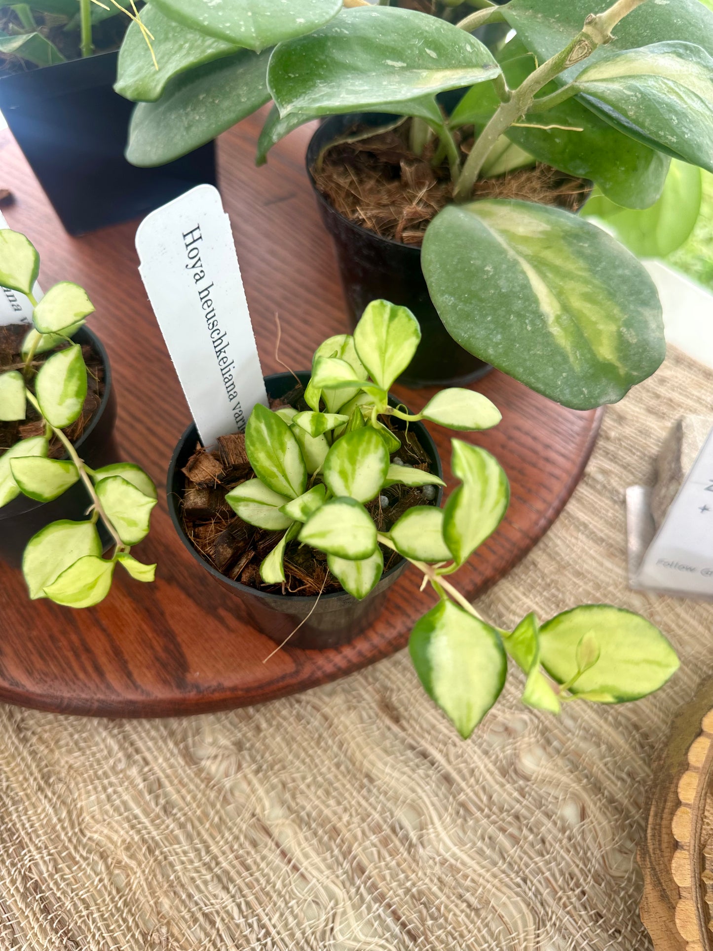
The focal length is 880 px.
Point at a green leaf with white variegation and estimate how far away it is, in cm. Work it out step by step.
Pixel: (544, 299)
Opposite edges: (429, 226), (655, 369)
Apparent span = sqrt((655 - 429)^2 + (369 - 226)^2) = 267 px
True span ≈ 9.0 cm
Distance from the camera = focal length * true span / apparent span = 880 * 9.0 / 267 = 29.7 cm
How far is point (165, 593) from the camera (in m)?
0.358
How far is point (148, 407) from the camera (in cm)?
40.3
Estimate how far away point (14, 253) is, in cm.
27.7
